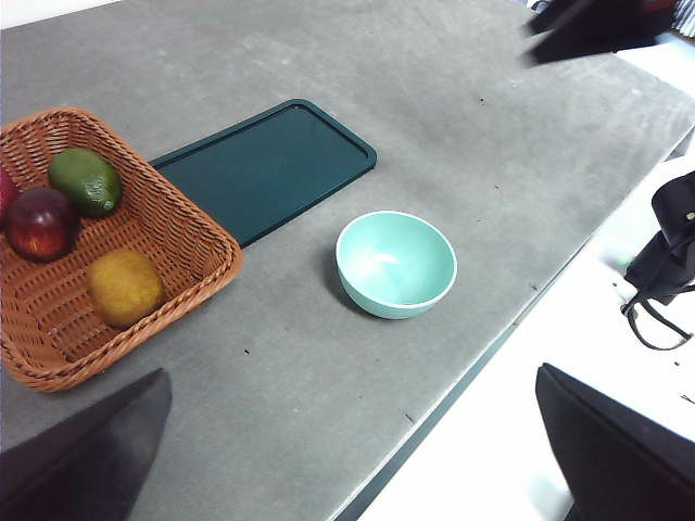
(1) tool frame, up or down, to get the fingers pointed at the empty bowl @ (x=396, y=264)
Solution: down
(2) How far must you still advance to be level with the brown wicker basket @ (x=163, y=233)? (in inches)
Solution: about 14.4 inches
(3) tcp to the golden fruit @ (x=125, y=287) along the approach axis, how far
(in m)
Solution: about 0.273 meters
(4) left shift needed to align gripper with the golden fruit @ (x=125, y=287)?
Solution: yes
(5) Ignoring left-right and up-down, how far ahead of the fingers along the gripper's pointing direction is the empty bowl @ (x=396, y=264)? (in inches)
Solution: about 15.4 inches
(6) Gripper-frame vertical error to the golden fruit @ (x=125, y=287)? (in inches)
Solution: 3.7 inches down
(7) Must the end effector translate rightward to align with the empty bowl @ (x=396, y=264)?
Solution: yes
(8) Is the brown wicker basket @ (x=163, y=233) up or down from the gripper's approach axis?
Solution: down
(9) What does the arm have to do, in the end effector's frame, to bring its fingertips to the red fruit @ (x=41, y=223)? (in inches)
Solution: 10.9 inches to the left; 2.0 inches down; 12.3 inches forward
